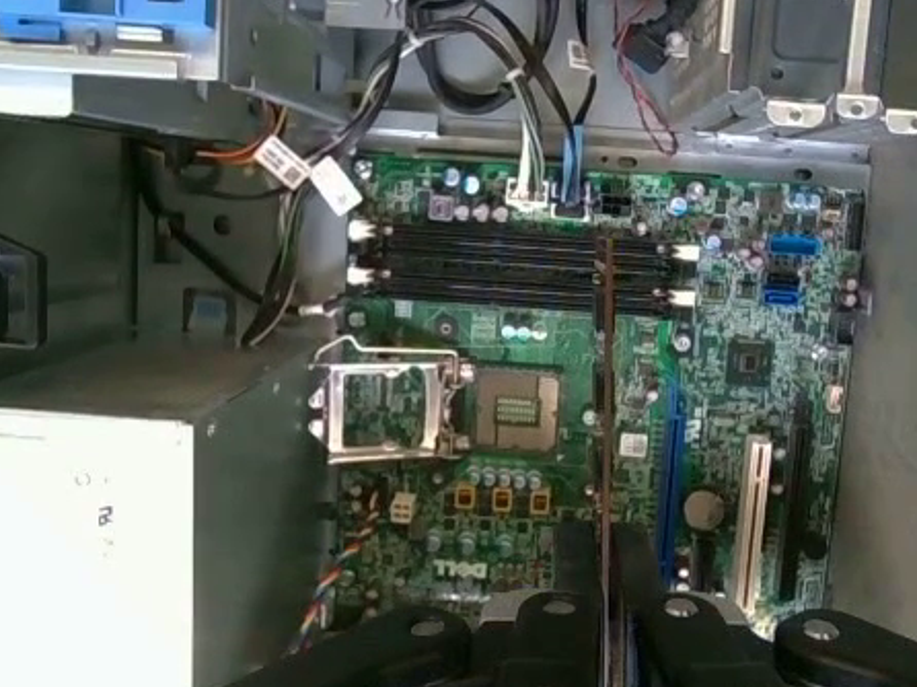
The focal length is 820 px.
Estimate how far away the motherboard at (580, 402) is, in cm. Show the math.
Physical span ~ 24.4 cm
Edge pixels: (329, 389), (841, 416)
Apparent span = sqrt((841 - 329)**2 + (416 - 389)**2) = 513 px
Depth = focal length * physical span / apparent span = 820 * 24.4 / 513 = 39.0 cm
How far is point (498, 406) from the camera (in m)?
0.394
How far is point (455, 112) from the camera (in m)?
0.391
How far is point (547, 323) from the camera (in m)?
0.390
